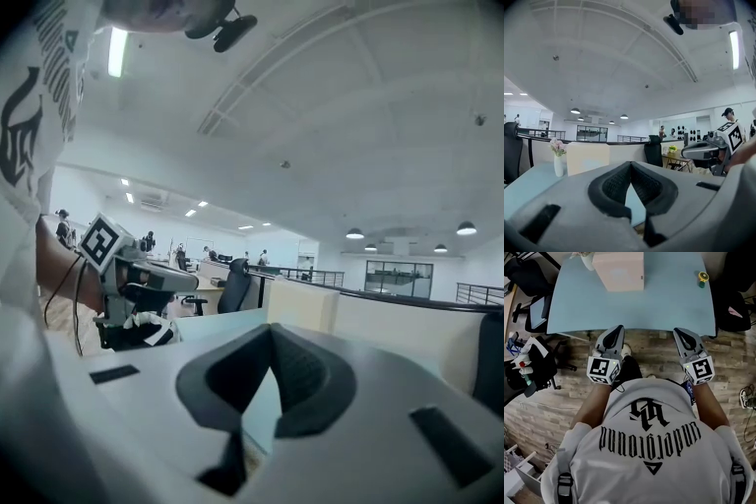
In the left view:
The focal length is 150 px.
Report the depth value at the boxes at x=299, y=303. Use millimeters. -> 470 millimeters
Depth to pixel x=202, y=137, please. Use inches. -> 95.2 inches
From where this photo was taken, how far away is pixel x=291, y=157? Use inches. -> 117.2 inches
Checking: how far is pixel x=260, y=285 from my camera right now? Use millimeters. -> 1404 millimeters
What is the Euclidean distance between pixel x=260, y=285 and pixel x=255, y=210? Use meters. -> 2.390 meters
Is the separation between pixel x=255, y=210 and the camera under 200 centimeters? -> no
